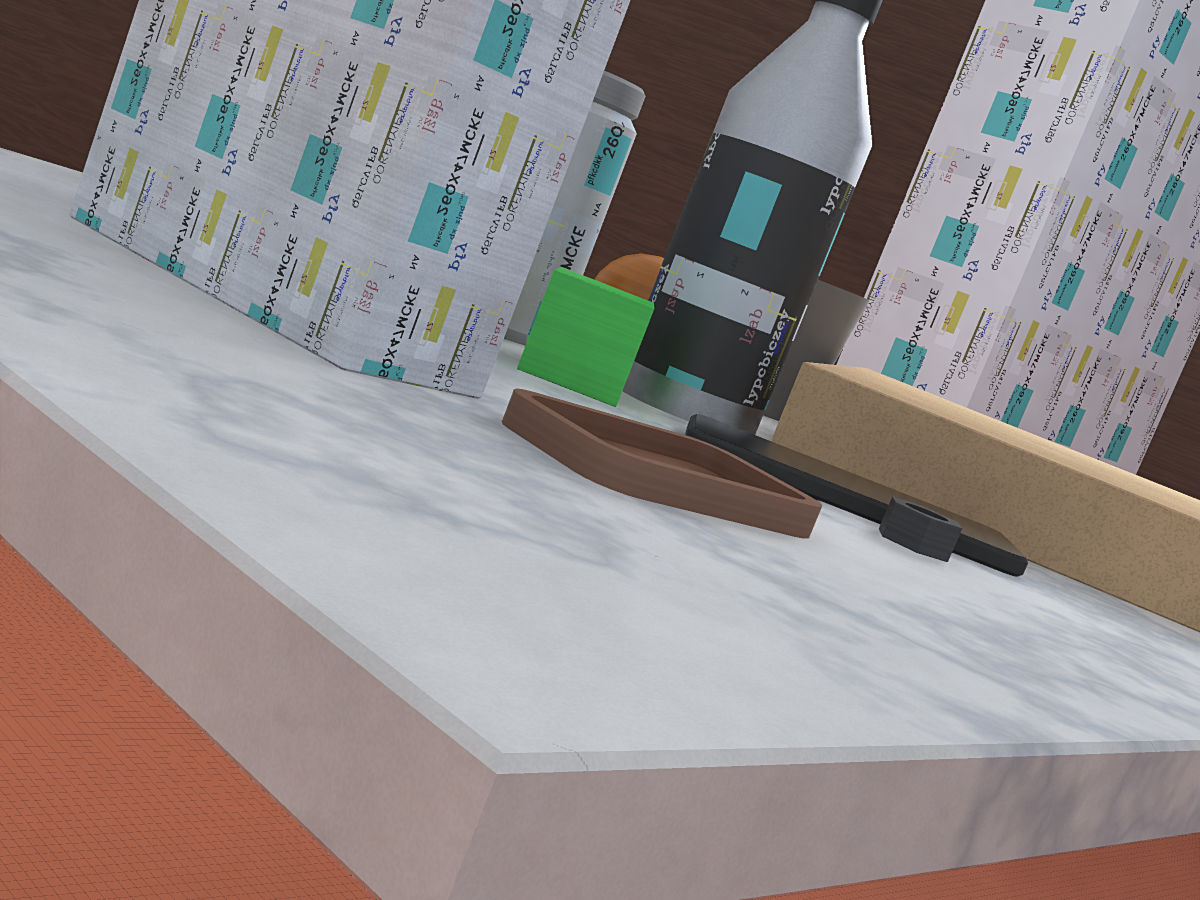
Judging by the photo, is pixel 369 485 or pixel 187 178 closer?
pixel 369 485

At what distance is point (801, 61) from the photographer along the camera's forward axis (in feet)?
2.199

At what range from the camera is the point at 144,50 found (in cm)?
54.6

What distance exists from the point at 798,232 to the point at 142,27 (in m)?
0.287

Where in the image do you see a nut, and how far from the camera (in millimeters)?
(920,529), 546 millimeters

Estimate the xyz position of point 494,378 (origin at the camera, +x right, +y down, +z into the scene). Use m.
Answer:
(-0.040, -0.027, 0.575)

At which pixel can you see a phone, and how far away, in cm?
(851, 490), 58.5 cm

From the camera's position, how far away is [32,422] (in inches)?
11.61

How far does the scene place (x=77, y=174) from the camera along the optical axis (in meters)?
0.722

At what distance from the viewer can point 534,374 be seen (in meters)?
0.629

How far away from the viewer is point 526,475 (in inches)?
16.03

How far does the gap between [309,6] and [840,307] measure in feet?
1.380

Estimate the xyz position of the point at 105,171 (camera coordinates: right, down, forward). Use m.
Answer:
(-0.180, -0.101, 0.553)

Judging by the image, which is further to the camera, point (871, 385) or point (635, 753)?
point (871, 385)

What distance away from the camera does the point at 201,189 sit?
1.690 ft

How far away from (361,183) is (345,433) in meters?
0.122

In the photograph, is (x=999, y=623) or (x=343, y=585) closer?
(x=343, y=585)

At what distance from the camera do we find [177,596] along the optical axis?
0.838 ft

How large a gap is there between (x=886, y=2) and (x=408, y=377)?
321.1cm
